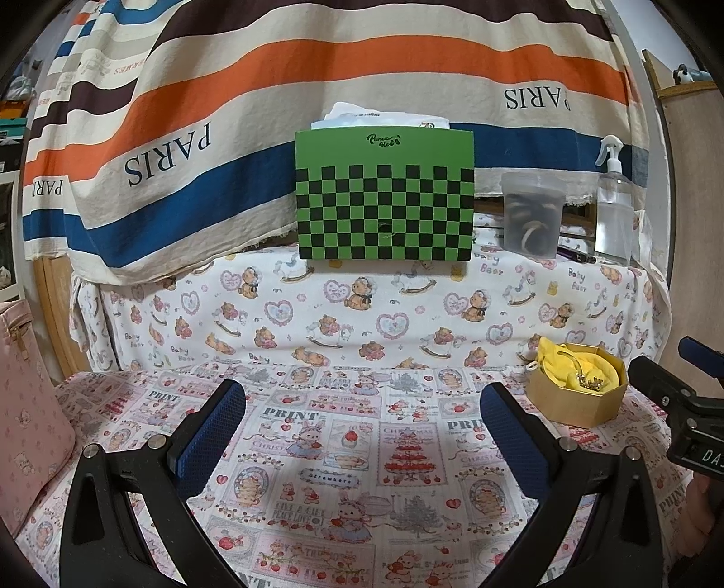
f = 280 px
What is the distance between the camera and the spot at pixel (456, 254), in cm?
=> about 26.2 centimeters
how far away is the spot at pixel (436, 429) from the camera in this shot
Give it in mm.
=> about 231 millimeters
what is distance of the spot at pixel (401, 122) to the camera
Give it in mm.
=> about 250 millimeters
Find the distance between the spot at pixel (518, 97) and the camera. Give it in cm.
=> about 28.2 centimeters
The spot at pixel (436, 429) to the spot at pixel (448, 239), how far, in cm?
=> about 18.0 centimeters
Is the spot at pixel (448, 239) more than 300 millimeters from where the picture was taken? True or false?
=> false
